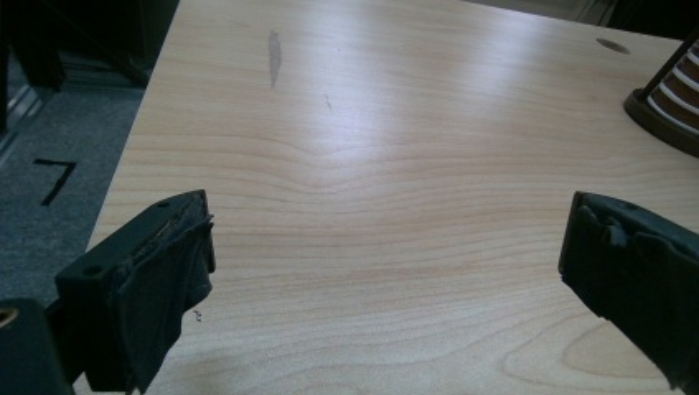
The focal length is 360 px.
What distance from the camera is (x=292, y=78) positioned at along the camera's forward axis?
9.73 inches

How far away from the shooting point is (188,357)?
112 mm

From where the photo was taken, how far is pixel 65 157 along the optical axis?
98.6 cm

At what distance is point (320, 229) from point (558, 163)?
17.9 cm

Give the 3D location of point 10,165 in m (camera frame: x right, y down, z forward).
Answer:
(-0.891, -0.085, 0.933)

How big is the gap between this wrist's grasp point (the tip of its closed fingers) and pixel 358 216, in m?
0.056

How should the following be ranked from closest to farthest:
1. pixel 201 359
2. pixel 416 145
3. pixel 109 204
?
pixel 201 359
pixel 109 204
pixel 416 145

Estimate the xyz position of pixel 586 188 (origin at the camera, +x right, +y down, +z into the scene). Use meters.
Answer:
(0.151, -0.006, 0.227)

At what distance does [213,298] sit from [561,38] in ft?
1.773

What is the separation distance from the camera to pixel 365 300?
139 millimetres

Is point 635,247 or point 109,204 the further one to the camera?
point 109,204

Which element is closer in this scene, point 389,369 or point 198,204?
point 198,204

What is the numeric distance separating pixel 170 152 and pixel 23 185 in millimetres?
1037

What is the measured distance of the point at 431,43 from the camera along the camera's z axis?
0.353 metres

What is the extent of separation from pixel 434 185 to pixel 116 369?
0.166m

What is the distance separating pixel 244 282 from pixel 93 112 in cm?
130.9

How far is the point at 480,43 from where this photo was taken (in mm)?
384

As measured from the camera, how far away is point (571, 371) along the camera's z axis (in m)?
0.135

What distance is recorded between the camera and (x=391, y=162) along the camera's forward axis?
0.668 feet

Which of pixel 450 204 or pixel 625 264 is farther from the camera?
pixel 450 204

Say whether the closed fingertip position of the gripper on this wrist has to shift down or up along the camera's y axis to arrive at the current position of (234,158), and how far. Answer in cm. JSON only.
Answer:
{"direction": "up", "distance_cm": 2.7}

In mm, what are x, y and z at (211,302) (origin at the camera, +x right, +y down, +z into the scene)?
(-49, 37, 126)

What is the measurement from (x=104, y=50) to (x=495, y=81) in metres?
1.348

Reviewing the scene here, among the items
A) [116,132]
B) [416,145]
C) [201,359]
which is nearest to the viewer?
[201,359]

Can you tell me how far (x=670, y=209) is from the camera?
230 millimetres

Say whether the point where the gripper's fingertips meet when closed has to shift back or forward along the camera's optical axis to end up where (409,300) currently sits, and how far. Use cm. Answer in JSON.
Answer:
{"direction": "forward", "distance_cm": 2.9}

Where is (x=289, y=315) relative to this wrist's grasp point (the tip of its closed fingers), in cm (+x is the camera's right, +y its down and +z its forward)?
(-3.1, 3.5, 1.5)
